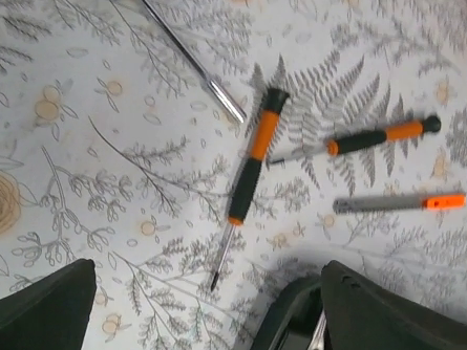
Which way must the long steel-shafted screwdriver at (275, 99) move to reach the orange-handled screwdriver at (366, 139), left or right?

right

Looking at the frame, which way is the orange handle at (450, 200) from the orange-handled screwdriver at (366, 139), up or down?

down

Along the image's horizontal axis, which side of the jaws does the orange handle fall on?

right

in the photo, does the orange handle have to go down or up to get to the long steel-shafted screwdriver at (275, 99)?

up

